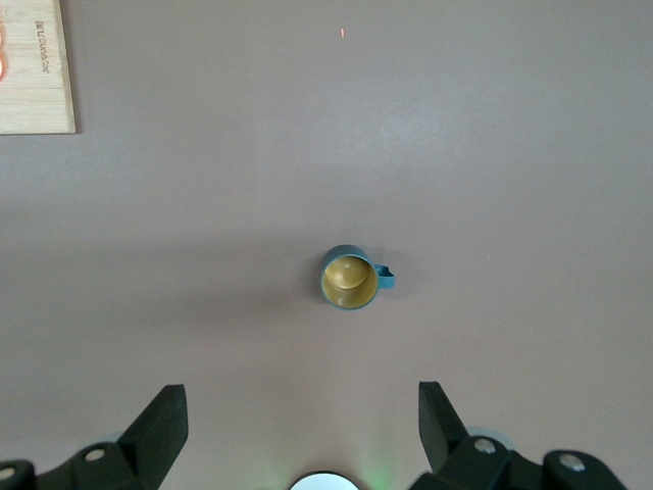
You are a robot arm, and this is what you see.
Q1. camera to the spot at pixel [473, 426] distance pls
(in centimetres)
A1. Looks like 69.0 centimetres.

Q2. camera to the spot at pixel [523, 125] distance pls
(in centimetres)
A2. Looks like 60.1 centimetres.

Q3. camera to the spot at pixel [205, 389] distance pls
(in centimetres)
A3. Looks like 68.7 centimetres.

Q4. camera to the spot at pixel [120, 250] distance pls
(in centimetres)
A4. Looks like 64.6 centimetres.

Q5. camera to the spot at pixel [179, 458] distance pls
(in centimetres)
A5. Looks like 71.1 centimetres.

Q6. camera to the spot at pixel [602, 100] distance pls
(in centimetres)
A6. Looks like 59.3 centimetres.

